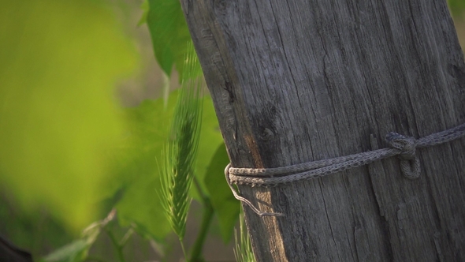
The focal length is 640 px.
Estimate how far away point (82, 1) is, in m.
0.38
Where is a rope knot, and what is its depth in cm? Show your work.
Location: (406, 154)
Opposite edges: (396, 132), (417, 177)
Apparent size = sqrt((417 - 396)^2 + (177 - 132)^2) = 50 px
Real size: about 2.3 cm
Distance from the camera = focal length * real size / apparent size = 640 * 2.3 / 50 = 29.4 cm
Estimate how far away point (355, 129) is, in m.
0.30
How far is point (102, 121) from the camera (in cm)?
39.8
